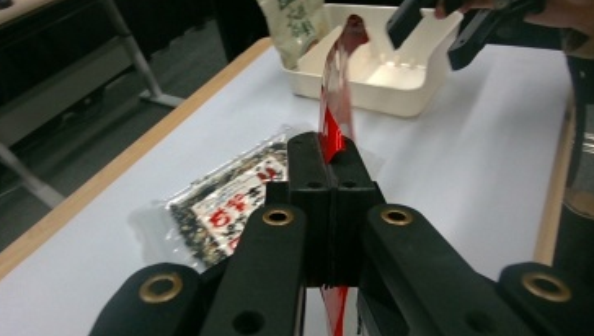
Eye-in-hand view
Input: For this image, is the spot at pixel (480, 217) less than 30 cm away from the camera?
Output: no
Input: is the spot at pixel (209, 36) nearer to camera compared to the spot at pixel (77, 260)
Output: no
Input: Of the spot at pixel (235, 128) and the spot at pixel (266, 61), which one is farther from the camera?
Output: spot at pixel (266, 61)
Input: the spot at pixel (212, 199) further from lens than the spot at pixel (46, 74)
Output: no
